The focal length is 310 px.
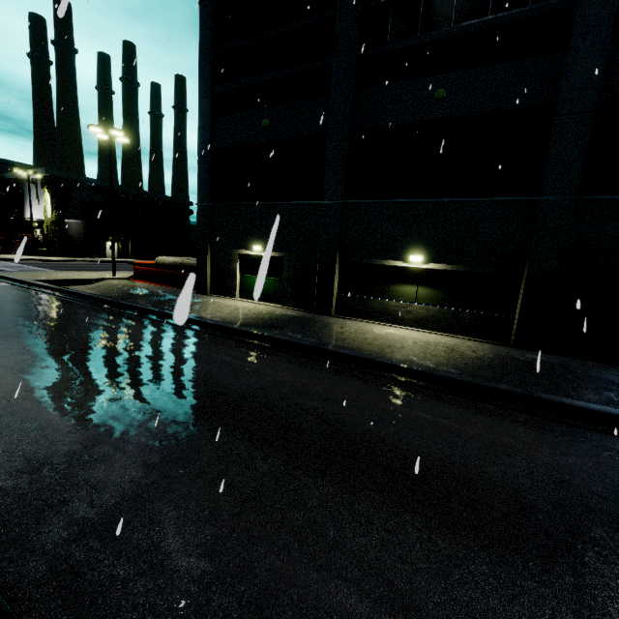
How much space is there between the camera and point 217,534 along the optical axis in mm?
3084

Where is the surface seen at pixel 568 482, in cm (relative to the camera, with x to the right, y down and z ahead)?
(356, 237, 425)

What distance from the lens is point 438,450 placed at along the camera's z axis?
188 inches

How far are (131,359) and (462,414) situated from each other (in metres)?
7.53

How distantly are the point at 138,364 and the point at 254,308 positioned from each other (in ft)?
26.2

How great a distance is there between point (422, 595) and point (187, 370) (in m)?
5.92

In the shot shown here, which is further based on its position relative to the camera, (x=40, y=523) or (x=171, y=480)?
(x=171, y=480)

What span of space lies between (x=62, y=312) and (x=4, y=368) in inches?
240

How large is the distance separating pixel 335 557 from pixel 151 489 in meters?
2.19

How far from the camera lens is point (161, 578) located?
2635 mm

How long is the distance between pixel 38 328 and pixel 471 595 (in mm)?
12052

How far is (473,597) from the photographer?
2.67 m

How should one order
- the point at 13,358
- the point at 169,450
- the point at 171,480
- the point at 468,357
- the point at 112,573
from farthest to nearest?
1. the point at 468,357
2. the point at 13,358
3. the point at 169,450
4. the point at 171,480
5. the point at 112,573

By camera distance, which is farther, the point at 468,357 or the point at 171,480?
the point at 468,357

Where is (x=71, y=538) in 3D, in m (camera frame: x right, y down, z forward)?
(-2.26, 2.17, 2.93)

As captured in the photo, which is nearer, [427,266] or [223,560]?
[223,560]

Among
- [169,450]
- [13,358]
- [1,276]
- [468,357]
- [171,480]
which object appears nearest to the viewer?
[171,480]

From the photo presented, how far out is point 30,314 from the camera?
11070 mm

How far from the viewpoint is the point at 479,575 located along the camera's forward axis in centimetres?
286

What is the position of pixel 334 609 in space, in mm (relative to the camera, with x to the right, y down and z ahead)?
(199, 2426, 2500)

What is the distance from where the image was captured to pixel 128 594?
250cm

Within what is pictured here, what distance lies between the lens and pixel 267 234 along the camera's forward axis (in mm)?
15773

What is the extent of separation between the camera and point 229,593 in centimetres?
256
